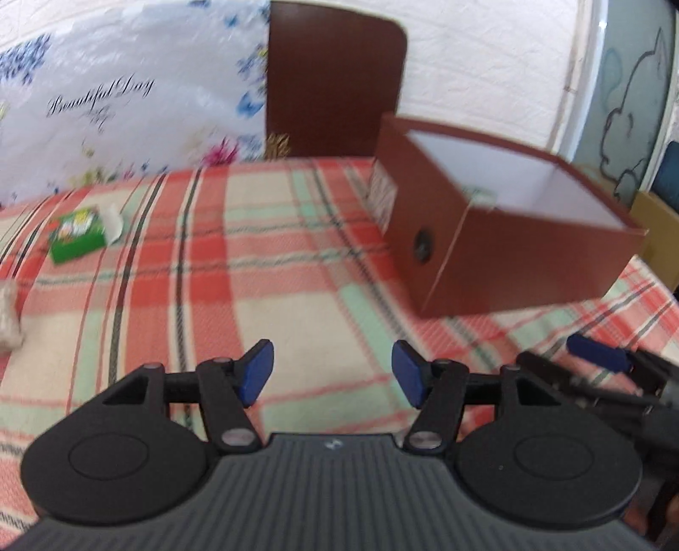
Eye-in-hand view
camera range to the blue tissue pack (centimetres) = no blue tissue pack visible
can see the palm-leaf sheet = N
